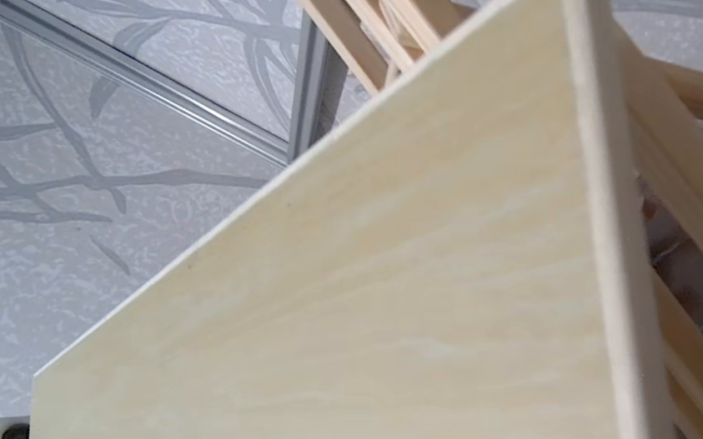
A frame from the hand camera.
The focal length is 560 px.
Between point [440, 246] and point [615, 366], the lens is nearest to point [615, 366].
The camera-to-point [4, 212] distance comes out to 931 mm.
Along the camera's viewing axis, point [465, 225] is 86 mm out.
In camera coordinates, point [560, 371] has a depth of 65 mm.
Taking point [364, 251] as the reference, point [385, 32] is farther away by 94 mm.
